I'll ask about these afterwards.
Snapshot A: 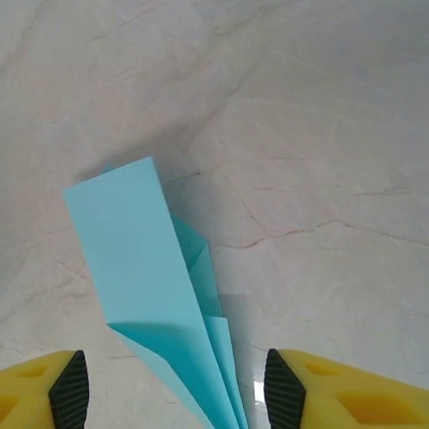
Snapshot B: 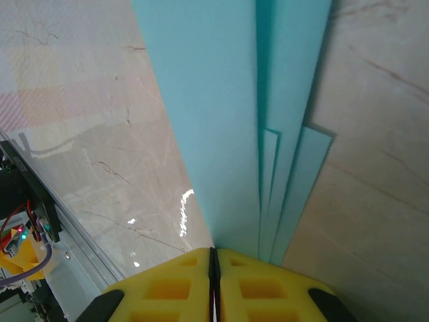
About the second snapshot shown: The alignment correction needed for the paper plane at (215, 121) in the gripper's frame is 0.1 cm to the left and 5.0 cm up.
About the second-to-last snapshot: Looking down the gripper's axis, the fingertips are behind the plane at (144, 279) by 13.4 cm.
